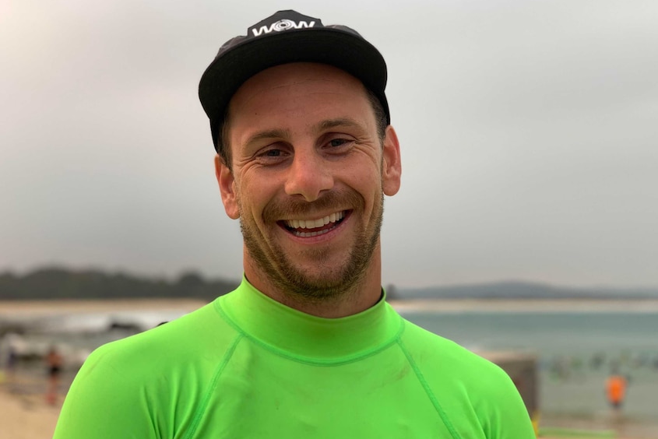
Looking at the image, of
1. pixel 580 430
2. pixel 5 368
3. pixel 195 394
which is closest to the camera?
pixel 195 394

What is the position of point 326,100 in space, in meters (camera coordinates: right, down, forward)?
(-0.01, -0.36, 1.86)

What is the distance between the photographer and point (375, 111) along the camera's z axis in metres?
2.06

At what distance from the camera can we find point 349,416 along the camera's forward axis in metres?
1.80

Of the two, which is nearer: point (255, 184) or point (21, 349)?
point (255, 184)

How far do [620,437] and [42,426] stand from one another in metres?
15.8

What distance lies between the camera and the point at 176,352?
5.86 feet

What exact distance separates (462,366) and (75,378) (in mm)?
1229

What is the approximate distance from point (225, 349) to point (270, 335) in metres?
0.15

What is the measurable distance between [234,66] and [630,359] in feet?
150

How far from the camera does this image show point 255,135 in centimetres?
184

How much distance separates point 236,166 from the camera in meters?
1.93

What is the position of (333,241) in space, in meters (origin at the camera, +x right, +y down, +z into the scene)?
(0.01, 0.07, 1.81)

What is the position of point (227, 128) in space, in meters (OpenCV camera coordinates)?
(-0.33, -0.30, 2.03)

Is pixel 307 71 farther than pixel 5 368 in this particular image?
No

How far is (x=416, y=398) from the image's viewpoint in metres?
1.93

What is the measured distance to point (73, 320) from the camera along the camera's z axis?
72228 millimetres

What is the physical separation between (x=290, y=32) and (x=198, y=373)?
1.03m

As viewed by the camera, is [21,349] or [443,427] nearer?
[443,427]

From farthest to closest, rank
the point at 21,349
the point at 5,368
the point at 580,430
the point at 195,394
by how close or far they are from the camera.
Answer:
the point at 21,349, the point at 5,368, the point at 580,430, the point at 195,394

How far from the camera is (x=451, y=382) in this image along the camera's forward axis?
2.02 metres

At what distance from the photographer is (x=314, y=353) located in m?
1.92

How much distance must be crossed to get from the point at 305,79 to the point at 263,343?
0.83 metres
